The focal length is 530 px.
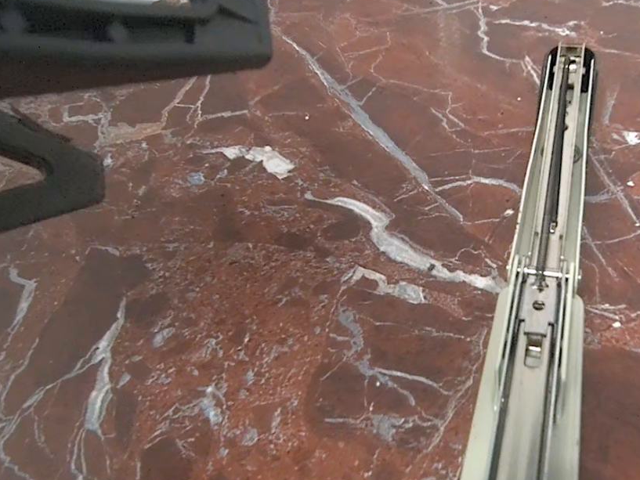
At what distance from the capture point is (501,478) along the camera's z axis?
0.135 metres

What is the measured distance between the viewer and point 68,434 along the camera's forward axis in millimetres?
212

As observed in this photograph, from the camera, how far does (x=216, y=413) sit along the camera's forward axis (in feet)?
0.652

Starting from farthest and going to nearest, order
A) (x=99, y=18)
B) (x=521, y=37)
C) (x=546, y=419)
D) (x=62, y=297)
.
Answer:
1. (x=521, y=37)
2. (x=62, y=297)
3. (x=546, y=419)
4. (x=99, y=18)

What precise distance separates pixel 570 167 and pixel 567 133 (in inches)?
0.80

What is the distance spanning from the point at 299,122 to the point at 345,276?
0.113 metres

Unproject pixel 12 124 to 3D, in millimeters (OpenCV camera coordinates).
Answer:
(-83, -31, 183)

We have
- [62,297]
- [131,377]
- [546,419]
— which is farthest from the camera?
[62,297]

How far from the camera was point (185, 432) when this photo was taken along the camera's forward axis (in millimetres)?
198

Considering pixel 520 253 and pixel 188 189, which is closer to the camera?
pixel 520 253

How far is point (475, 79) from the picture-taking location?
29.6 centimetres

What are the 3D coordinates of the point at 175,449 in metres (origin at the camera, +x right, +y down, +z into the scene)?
(-0.044, 0.065, 0.194)

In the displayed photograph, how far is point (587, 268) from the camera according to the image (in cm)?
19.1

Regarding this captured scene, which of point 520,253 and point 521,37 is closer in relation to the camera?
point 520,253

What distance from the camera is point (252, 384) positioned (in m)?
0.202

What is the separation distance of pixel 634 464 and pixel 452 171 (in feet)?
0.484

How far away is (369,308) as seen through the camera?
0.688ft

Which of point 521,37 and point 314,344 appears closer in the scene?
point 314,344

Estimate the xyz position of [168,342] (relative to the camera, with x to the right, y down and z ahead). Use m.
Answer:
(-0.054, 0.037, 0.227)

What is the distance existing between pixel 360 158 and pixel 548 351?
0.497ft

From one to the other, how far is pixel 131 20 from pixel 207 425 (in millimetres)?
137

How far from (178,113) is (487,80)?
17.9 cm

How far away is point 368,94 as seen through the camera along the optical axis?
310mm
